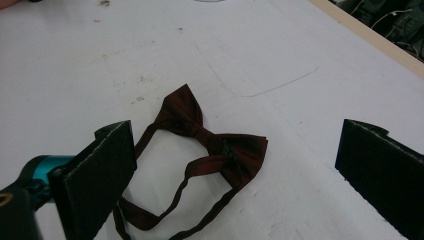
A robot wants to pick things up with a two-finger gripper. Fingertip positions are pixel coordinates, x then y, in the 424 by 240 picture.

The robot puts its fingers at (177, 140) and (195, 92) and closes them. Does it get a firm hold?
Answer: Yes

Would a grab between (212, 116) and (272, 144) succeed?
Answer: No

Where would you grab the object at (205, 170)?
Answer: [[213, 202], [217, 118]]

